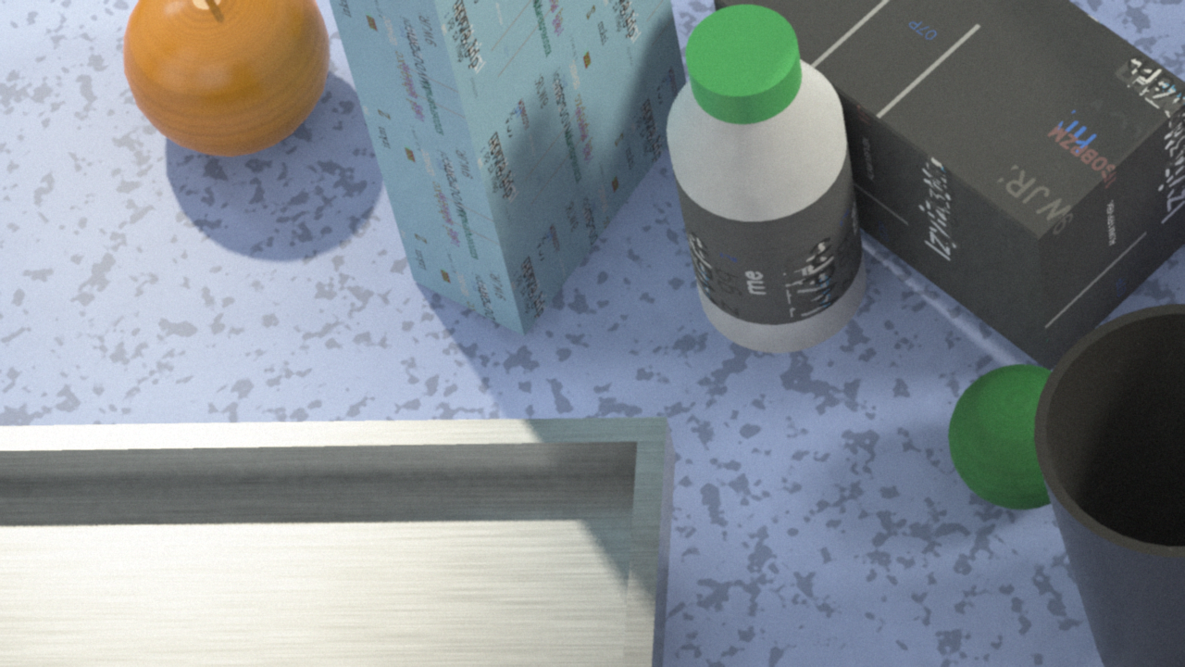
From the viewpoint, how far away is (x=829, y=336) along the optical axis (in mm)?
1294

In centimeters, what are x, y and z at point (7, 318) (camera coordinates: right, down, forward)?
(-17.1, -0.4, 133.6)

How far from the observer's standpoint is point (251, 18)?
1.316 meters

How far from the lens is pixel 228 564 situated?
1.278 metres

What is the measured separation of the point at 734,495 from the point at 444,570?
0.083 meters

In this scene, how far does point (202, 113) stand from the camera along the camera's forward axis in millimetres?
1319

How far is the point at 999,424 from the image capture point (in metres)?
1.228

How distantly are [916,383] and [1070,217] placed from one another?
8.0 cm

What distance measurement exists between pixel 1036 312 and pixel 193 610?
9.77 inches

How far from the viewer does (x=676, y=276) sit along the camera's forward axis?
1313mm

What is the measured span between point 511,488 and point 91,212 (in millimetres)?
166

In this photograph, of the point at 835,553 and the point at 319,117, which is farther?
the point at 319,117

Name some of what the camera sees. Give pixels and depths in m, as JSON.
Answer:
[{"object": "ball", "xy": [1000, 437], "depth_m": 1.228}]

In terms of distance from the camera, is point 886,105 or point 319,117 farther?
point 319,117

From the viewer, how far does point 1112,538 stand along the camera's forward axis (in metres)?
1.129

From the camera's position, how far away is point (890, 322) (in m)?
1.295

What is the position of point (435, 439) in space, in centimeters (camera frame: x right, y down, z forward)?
(-4.4, 3.0, 127.0)
